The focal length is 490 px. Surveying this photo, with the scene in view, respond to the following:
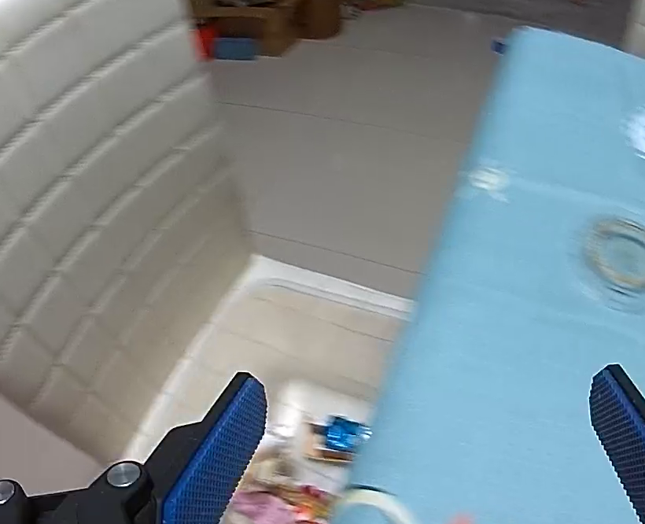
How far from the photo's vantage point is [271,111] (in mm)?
1771

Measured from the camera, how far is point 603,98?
1.315ft

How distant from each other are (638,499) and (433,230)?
1.27 meters

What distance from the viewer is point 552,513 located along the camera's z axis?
194mm

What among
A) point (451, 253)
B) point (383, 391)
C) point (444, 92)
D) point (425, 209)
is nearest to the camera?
point (383, 391)

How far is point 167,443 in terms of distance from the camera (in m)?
0.09

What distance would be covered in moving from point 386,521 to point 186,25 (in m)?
0.46

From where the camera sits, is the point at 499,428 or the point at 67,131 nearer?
the point at 499,428

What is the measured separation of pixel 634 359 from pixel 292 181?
1.34m

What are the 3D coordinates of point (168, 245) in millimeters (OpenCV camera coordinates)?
(-180, -17, 541)

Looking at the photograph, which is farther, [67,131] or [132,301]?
[132,301]

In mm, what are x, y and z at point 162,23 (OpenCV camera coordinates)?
(-169, -227, 419)

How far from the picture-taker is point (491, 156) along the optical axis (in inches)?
14.25

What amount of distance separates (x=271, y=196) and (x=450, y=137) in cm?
63.3

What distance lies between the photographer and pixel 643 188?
31.9cm

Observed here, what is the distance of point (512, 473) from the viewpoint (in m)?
0.21

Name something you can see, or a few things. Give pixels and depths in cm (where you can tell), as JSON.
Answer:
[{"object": "white container", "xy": [302, 464], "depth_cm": 51.1}, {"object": "pale ring", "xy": [624, 256]}, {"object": "light-blue tablecloth", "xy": [546, 339], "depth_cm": 25.5}]

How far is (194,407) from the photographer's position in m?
0.58
